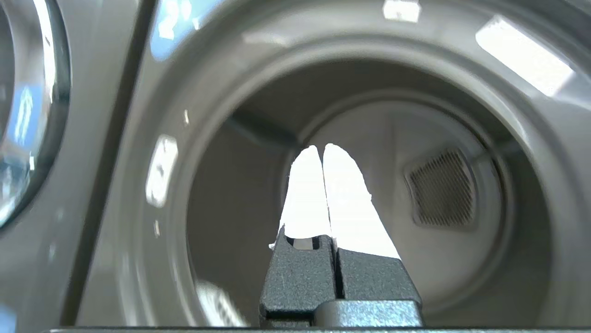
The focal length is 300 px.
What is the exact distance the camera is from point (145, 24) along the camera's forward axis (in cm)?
45.0

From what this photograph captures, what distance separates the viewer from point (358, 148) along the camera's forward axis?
924mm

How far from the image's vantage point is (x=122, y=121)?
1.536 ft

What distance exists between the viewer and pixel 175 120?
38.7 centimetres

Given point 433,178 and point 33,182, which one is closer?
point 33,182

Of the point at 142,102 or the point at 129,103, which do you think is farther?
the point at 129,103

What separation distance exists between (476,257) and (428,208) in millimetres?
174

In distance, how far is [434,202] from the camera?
0.86 m

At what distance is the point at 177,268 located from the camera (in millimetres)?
390

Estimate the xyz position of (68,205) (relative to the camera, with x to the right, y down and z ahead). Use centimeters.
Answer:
(-36.2, 6.3, 47.7)

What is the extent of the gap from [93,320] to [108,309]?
3.3 cm

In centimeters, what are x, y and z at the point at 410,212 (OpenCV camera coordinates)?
(33.8, 13.6, 89.1)

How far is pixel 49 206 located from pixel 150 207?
0.22 meters

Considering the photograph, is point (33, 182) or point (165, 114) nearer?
point (165, 114)

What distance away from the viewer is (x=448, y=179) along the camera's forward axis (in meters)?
0.84

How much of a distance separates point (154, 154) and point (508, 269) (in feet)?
2.83

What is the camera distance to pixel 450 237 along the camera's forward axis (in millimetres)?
840
